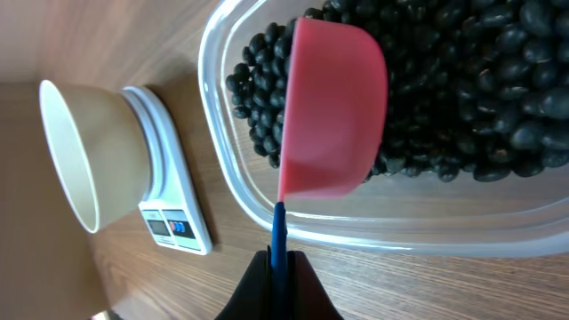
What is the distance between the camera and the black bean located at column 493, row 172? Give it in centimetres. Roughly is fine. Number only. 10
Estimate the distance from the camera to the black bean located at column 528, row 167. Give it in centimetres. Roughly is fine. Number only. 10
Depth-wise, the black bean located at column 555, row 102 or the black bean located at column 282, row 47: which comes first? black bean located at column 555, row 102
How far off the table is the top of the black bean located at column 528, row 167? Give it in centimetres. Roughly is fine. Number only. 4
